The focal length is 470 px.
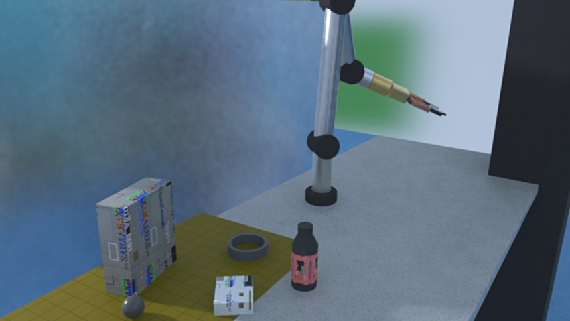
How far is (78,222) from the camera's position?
125.3 cm

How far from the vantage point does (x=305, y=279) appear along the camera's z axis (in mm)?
919

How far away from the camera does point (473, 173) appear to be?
1606mm

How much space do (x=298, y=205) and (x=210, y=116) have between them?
0.478m

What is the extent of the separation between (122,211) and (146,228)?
83 millimetres

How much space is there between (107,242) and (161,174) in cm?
59.4

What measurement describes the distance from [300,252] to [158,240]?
293 millimetres

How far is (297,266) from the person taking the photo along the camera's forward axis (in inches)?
36.06

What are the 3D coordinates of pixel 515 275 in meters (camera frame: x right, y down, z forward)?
(0.796, 0.396, 1.619)

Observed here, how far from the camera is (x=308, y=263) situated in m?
0.909

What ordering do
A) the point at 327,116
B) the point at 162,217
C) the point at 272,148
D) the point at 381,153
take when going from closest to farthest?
1. the point at 162,217
2. the point at 327,116
3. the point at 381,153
4. the point at 272,148

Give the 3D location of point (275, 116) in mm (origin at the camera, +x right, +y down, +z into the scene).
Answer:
(-38, -179, 1907)

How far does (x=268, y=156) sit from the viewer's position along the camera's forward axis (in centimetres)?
191.6

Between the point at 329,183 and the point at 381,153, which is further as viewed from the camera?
the point at 381,153

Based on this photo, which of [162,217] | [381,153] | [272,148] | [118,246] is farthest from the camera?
[272,148]

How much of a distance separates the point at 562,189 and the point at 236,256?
3.526ft

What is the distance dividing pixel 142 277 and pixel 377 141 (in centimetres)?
128.4

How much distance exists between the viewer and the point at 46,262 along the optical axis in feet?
3.937

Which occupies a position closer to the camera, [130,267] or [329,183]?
[130,267]

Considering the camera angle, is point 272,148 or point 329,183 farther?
point 272,148

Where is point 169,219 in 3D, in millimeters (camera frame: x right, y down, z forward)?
(-242, 124, 993)

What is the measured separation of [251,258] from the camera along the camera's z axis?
1034 millimetres

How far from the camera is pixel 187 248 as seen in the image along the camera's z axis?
1.088 metres
